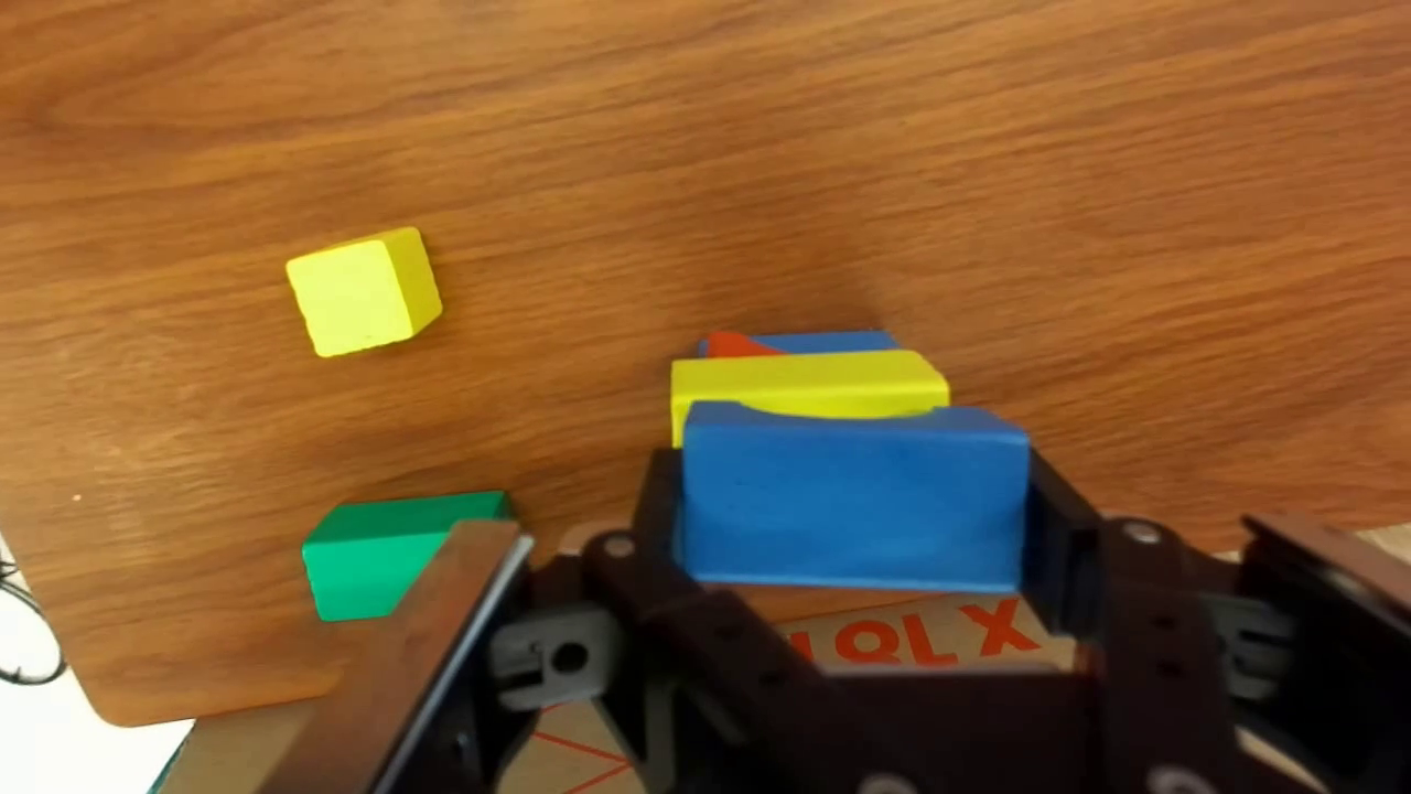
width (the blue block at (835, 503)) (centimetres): 3.1
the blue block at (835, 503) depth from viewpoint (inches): 5.8
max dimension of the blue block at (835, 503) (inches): 2.5
